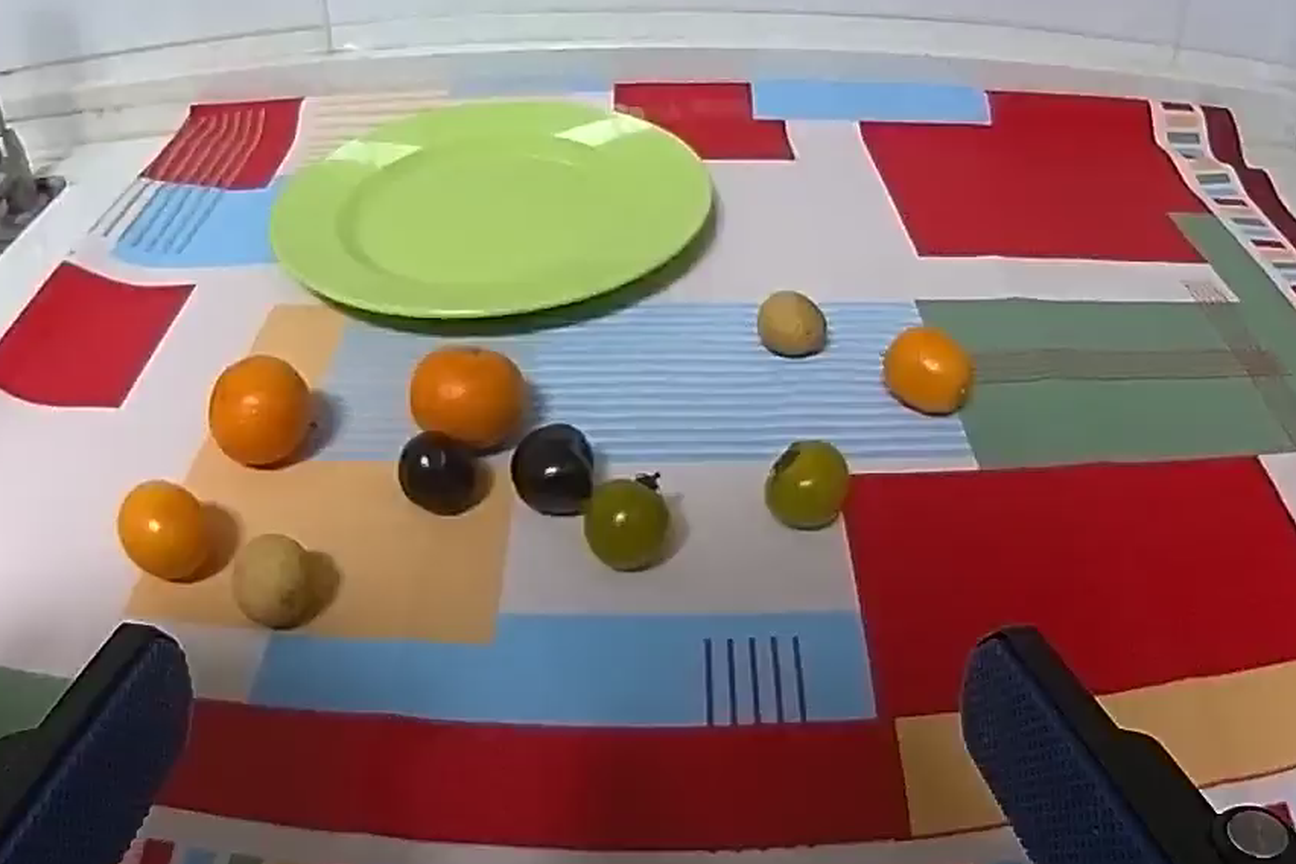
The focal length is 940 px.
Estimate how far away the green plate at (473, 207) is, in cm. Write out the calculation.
Actual size ≈ 21.9 cm
Opposite edges: (274, 209), (709, 209)
Apparent size = 709 − 274 = 435 px
Depth = focal length × actual size ÷ apparent size = 940 × 21.9 ÷ 435 = 47.3 cm
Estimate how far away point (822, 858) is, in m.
0.209
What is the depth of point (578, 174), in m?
0.498
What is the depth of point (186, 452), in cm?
34.3
